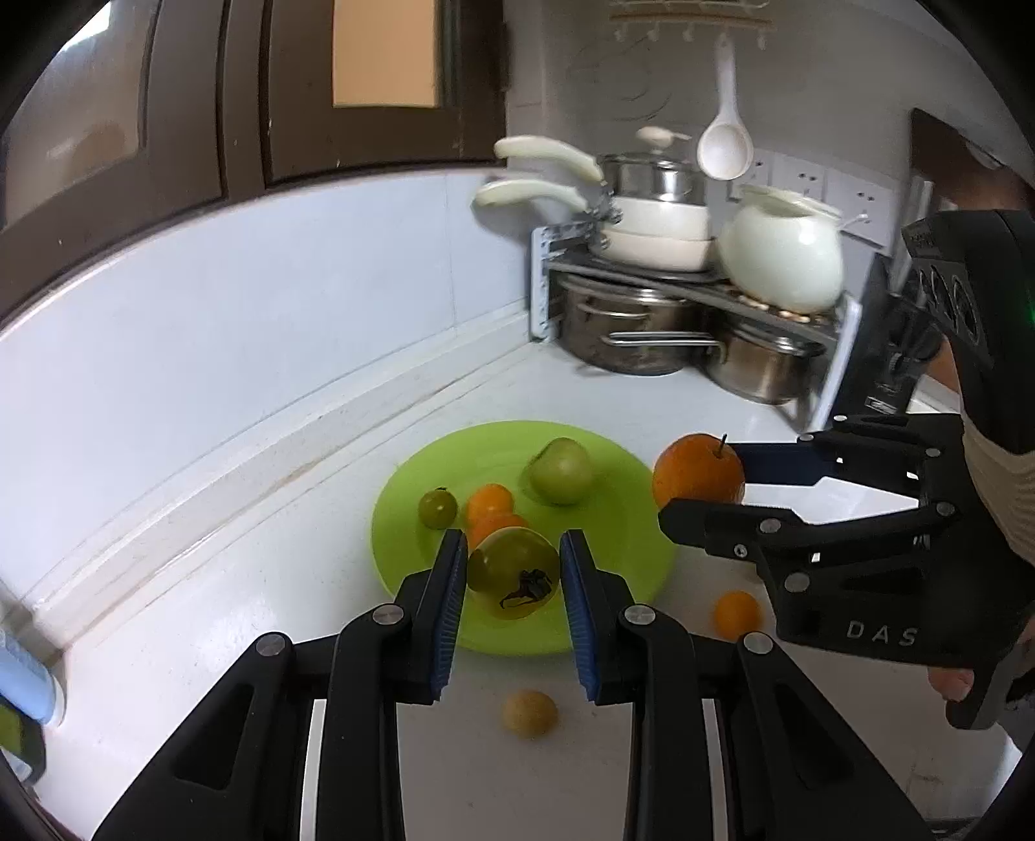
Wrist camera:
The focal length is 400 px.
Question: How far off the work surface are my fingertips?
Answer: roughly 0.125 m

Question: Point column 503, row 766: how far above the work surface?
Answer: roughly 0.000 m

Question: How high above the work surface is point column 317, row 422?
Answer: roughly 0.040 m

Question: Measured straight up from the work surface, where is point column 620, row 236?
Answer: roughly 0.170 m

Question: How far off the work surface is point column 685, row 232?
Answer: roughly 0.187 m

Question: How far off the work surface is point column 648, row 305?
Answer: roughly 0.100 m

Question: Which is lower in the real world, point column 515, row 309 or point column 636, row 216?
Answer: point column 515, row 309

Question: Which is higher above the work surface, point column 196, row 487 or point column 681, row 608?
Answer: point column 196, row 487

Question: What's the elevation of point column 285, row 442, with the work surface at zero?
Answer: roughly 0.038 m

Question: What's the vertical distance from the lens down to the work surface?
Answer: roughly 0.232 m

